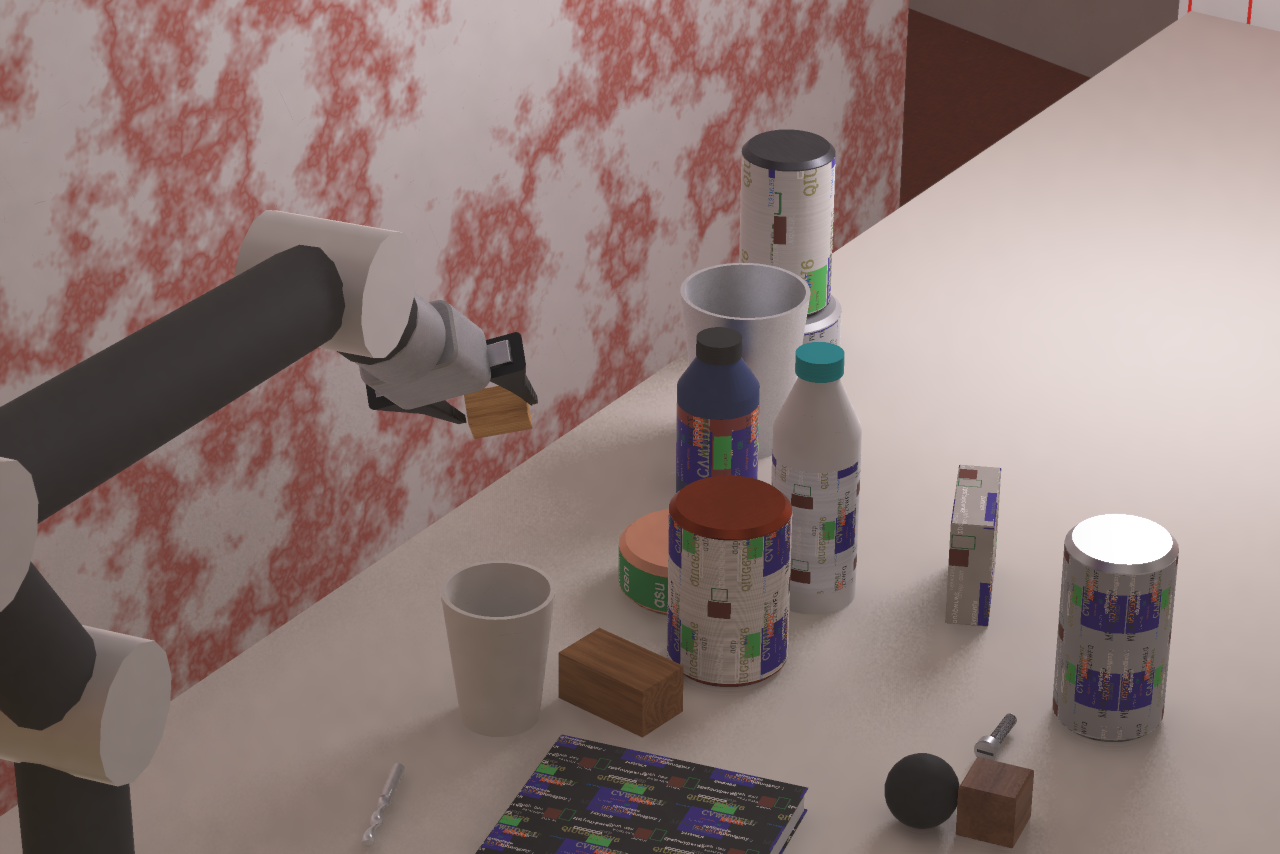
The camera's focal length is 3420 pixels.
between the bottle located at (717, 411) and the ball located at (922, 790) which is further from camera -> It's the bottle.
So how far is the can located at (1114, 627) from the ball located at (922, 790)? Roughly is fine. -> About 16 centimeters.
How much distance separates the camera from the block located at (620, 682)? Roughly is fine. -> About 201 centimeters from the camera.
